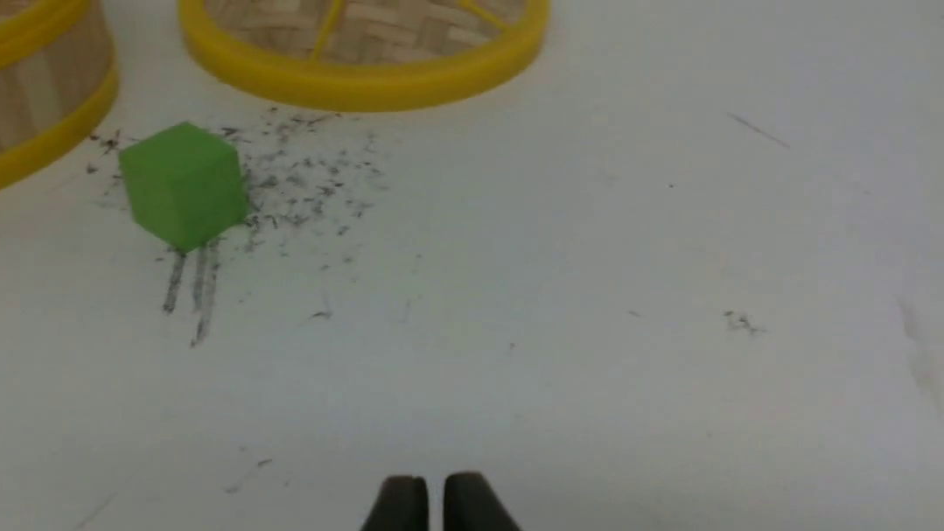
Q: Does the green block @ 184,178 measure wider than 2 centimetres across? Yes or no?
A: yes
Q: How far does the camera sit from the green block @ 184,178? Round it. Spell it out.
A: thirty-one centimetres
